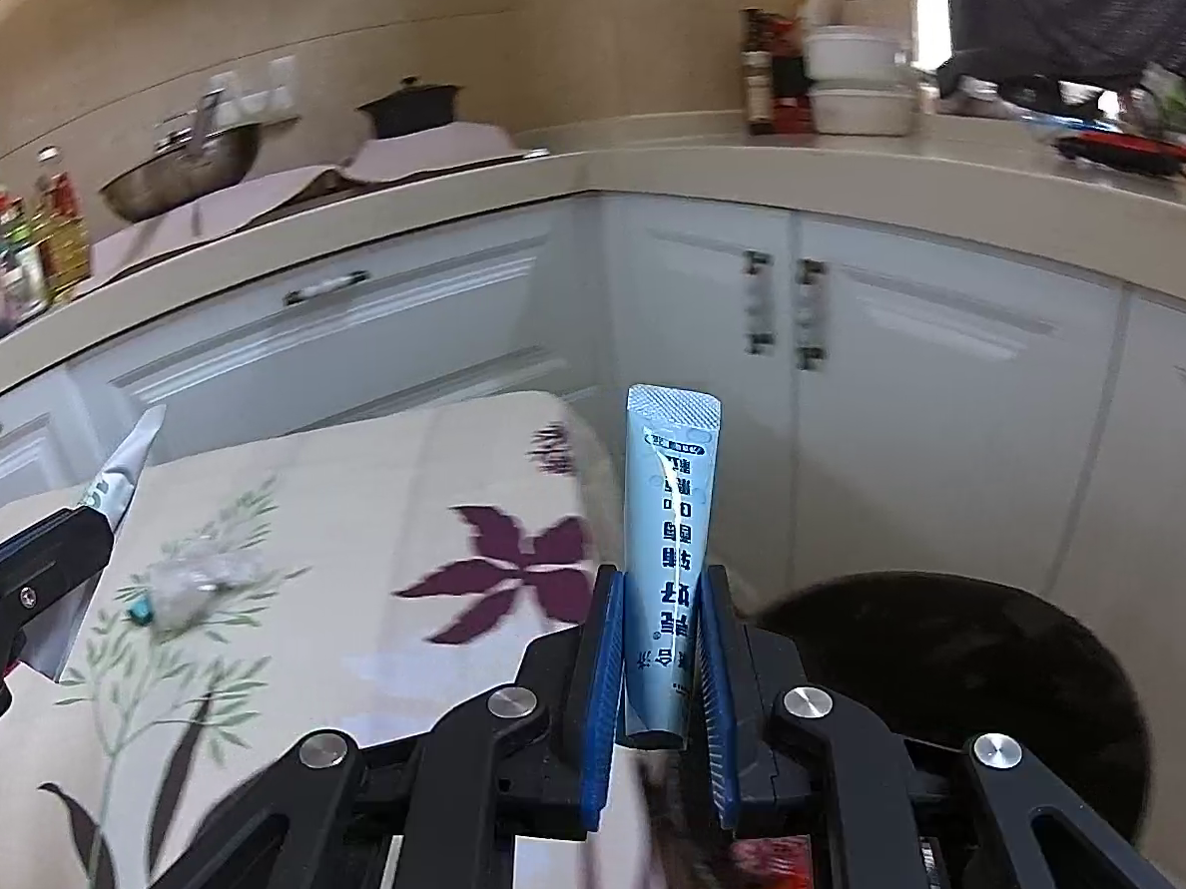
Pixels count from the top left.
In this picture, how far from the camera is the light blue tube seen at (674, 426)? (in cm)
About 14.7 cm.
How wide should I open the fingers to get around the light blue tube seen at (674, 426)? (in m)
About 0.016 m.
